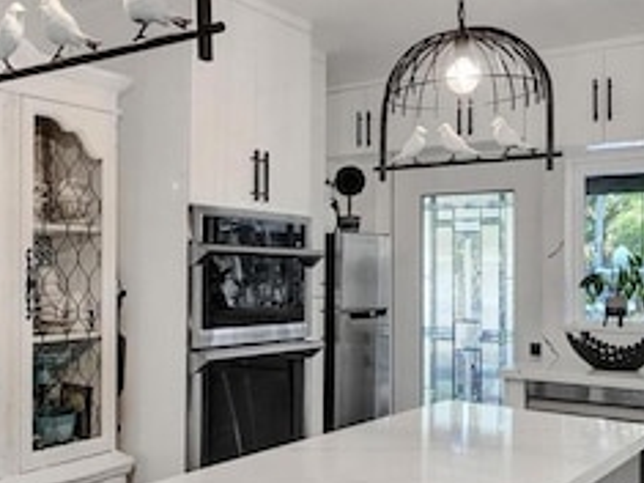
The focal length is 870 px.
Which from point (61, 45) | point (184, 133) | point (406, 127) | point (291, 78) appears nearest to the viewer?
point (61, 45)

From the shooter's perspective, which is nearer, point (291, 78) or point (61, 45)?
point (61, 45)

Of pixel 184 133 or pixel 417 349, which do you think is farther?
pixel 417 349

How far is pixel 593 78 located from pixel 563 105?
0.16 meters

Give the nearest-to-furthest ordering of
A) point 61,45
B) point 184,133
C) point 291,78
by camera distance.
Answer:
point 61,45 → point 184,133 → point 291,78

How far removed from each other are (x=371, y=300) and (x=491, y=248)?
71 centimetres

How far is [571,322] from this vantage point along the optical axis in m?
4.31

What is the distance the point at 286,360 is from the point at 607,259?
5.94 ft

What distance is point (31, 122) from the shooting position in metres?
2.62

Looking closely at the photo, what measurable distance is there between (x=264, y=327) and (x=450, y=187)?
1.66 meters

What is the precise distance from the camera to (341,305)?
13.3ft

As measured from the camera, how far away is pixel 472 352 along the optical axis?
454 cm

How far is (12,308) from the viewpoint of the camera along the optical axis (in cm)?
254

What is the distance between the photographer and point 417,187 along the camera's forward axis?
15.3 ft

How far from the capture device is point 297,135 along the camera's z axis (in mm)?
3583

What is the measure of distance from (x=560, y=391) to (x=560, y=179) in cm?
109

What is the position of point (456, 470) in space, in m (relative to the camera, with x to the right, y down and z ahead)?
(0.27, 0.48, 1.84)

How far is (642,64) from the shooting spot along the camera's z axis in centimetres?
394

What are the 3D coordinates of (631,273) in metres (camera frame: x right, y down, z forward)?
(1.39, 0.15, 4.25)

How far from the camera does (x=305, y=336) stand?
3494 millimetres

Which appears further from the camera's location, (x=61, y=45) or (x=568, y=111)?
(x=568, y=111)

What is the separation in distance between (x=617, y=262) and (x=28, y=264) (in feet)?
9.42

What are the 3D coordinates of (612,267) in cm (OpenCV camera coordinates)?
(134, 13, 434)
